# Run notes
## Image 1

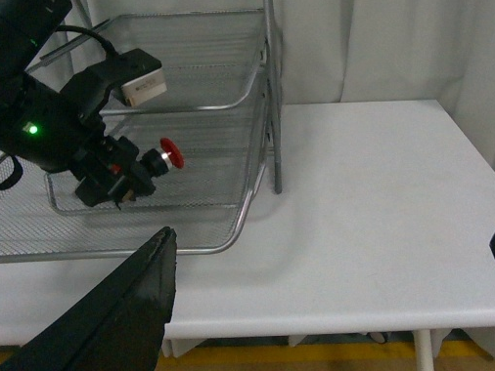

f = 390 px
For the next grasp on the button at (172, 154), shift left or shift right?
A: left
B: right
A
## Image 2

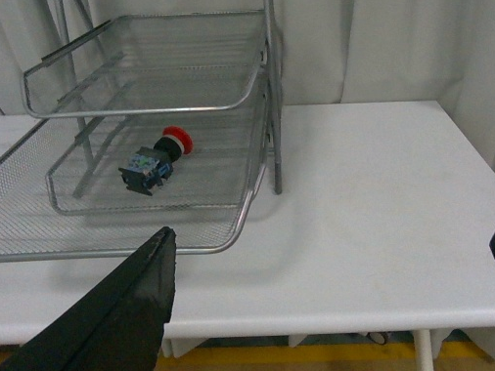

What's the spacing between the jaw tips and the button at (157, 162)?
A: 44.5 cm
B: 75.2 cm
A
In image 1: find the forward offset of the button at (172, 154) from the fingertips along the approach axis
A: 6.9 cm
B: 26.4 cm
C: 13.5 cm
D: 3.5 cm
B
